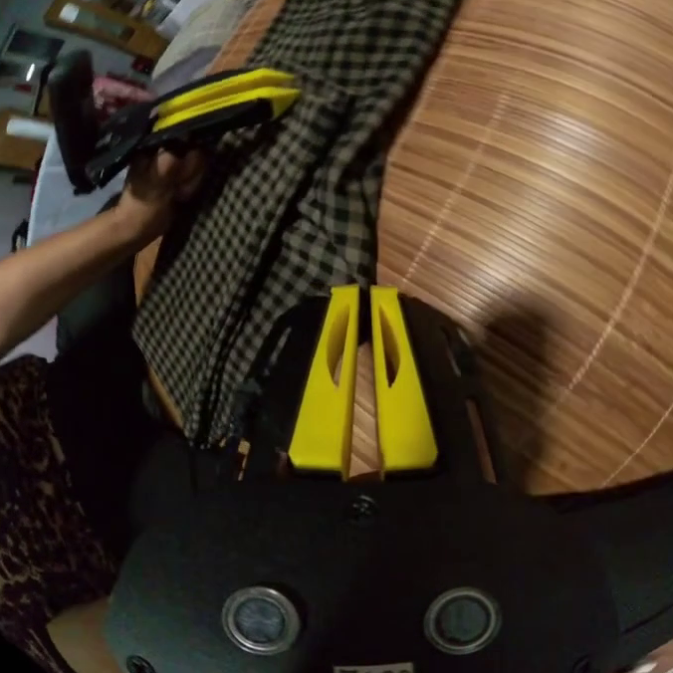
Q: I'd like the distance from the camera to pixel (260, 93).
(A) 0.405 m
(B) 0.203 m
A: B
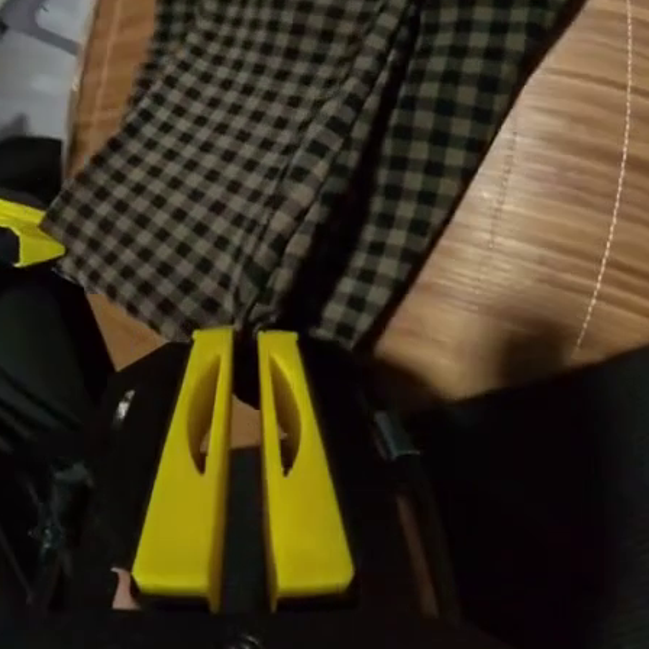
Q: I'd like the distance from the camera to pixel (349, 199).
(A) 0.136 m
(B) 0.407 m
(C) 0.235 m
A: C
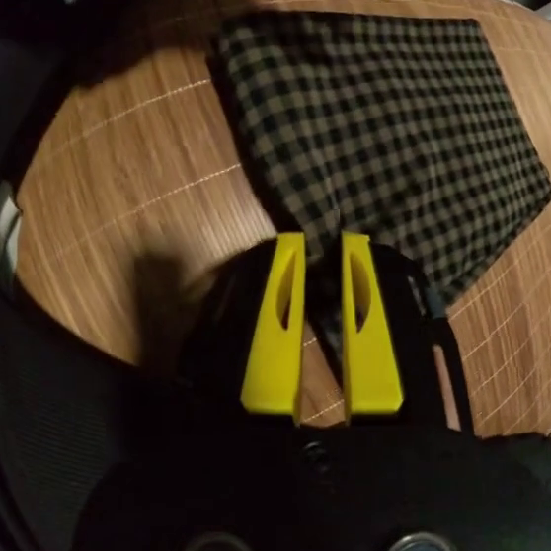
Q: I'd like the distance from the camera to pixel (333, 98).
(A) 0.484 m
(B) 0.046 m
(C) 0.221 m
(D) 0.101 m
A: C
